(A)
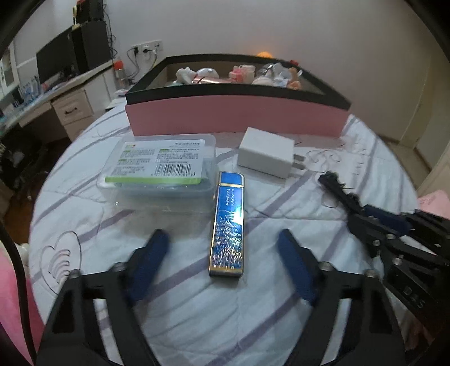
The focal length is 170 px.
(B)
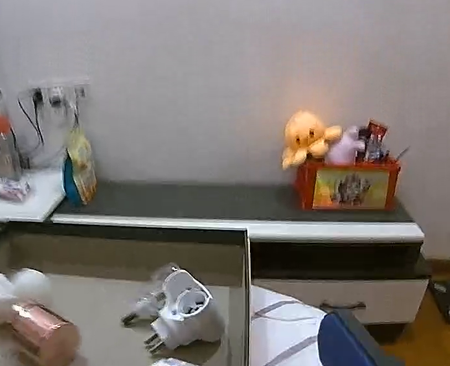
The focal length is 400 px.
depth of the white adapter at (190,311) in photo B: 0.318 metres
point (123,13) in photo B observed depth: 1.207 metres
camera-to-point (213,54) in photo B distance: 1.262 metres
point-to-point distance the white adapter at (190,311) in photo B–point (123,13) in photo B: 1.151 metres
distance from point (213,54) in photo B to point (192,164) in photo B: 0.390 metres
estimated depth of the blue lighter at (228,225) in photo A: 0.107 metres
